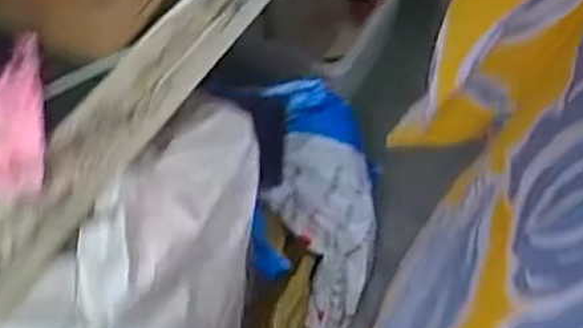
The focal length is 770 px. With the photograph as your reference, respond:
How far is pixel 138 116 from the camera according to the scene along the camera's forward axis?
0.618m

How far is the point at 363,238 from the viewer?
1.177m

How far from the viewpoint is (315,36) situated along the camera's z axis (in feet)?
4.516

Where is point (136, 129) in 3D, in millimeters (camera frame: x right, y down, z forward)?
(-125, -28, 614)

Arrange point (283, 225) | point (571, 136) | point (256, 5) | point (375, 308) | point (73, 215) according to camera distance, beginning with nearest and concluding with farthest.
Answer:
point (571, 136) < point (73, 215) < point (256, 5) < point (283, 225) < point (375, 308)

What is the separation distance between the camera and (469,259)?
277mm

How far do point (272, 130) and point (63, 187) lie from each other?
58.4 centimetres

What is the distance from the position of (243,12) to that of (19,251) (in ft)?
0.944

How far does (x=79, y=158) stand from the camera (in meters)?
0.585

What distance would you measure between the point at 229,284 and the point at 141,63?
0.802 feet

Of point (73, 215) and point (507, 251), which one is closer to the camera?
point (507, 251)

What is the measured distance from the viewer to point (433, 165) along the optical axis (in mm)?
1373

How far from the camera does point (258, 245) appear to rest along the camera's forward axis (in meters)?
0.890

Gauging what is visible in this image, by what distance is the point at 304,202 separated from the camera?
114.5cm

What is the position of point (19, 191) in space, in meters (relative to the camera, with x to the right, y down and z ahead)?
(-0.199, 0.020, 0.552)

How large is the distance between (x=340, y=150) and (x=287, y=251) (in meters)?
0.172

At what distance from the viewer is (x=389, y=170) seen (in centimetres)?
136.4

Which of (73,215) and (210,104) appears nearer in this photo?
(73,215)

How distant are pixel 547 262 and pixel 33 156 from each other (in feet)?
1.386

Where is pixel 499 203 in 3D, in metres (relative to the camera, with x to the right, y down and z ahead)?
(0.070, 0.013, 0.268)

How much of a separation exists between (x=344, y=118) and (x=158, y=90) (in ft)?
1.939

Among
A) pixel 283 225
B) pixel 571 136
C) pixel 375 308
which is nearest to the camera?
pixel 571 136

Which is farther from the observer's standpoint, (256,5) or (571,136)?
(256,5)
